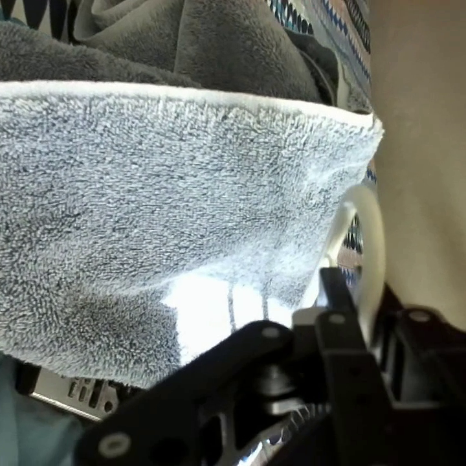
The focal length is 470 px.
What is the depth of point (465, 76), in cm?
153.5
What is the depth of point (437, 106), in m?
1.560
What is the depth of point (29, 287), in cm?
21.6
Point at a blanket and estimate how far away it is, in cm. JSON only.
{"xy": [75, 206], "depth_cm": 21.9}
